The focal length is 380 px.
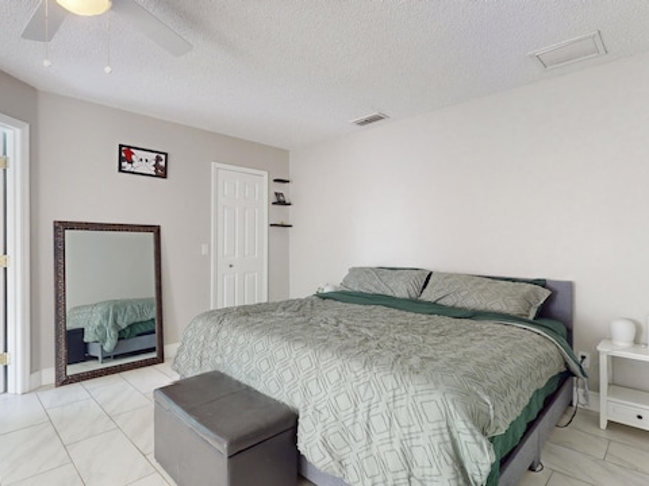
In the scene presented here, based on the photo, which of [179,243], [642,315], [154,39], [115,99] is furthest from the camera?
[179,243]

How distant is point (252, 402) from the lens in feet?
5.90

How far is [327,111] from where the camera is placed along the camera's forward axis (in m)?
3.60

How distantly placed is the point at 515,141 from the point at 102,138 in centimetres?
362

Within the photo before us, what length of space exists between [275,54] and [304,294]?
10.0ft

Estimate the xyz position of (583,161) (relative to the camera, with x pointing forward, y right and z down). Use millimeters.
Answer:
(2895, 1873, -596)

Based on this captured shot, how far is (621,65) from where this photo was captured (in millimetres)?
2742

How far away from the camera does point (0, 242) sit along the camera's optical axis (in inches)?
110

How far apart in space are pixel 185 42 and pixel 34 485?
7.74 ft

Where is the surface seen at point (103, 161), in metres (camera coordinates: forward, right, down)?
(3.33, -2.06, -0.76)

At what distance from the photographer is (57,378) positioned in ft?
9.77

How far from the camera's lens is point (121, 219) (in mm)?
3454

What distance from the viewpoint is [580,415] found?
279 centimetres

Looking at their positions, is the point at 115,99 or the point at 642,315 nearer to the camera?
the point at 642,315

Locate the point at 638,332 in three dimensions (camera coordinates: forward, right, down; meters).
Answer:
(2.68, 2.09, 0.60)

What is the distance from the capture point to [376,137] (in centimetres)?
414

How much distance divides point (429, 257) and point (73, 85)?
3445 mm

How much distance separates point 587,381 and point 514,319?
0.70m

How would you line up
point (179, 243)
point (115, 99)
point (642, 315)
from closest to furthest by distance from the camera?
point (642, 315), point (115, 99), point (179, 243)

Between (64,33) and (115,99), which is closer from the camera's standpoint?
(64,33)

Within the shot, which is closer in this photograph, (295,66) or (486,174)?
(295,66)

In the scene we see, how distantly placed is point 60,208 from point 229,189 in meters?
1.75

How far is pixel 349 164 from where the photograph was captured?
440 cm
